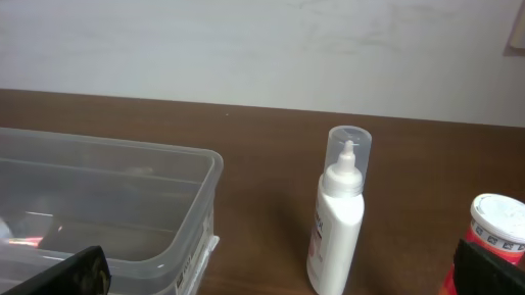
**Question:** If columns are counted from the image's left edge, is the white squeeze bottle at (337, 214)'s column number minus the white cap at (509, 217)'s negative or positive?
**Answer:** negative

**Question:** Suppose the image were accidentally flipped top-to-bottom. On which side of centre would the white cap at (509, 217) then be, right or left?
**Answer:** right

